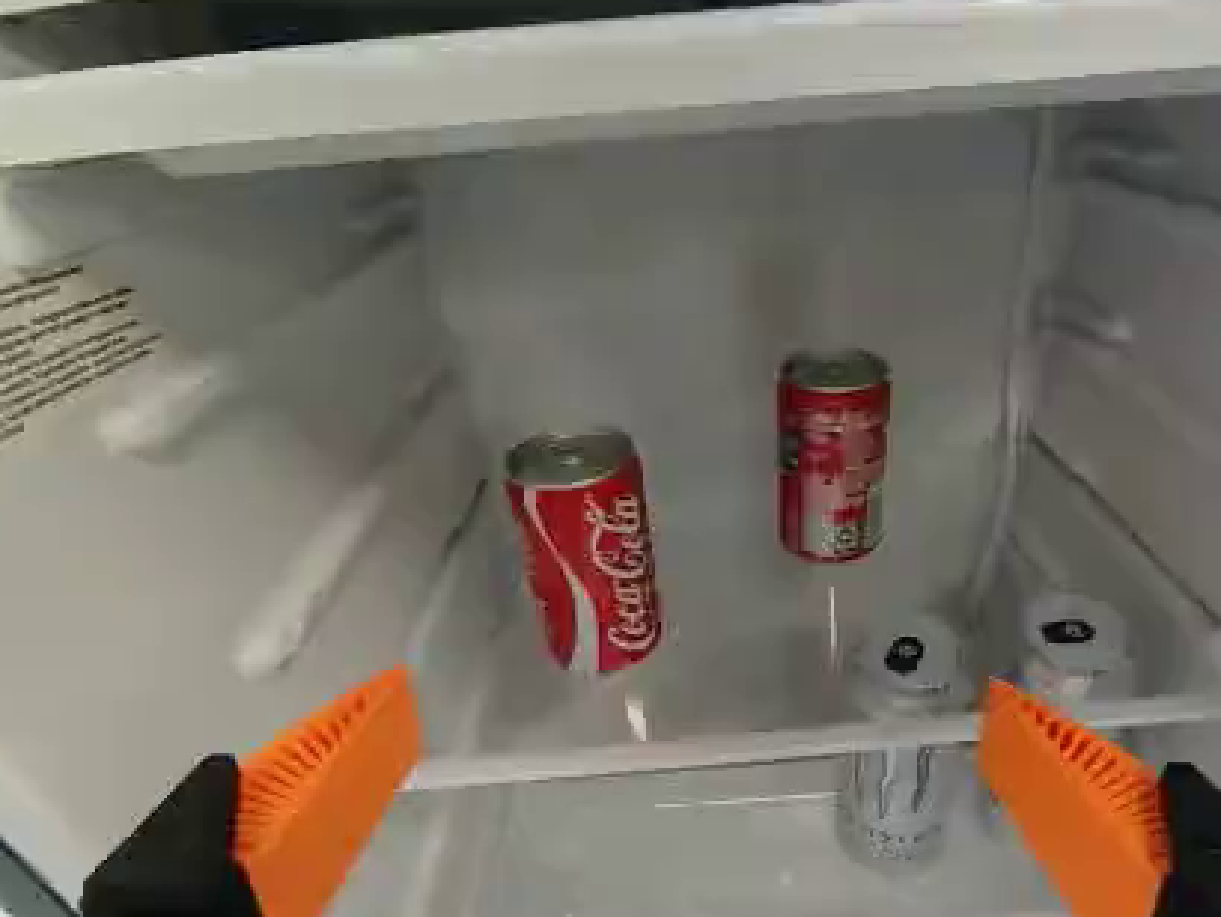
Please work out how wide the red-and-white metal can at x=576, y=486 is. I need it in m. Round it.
approx. 0.05 meters
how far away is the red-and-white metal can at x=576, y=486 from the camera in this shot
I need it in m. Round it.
approx. 0.28 meters
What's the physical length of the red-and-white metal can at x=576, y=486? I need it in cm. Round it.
approx. 11 centimeters
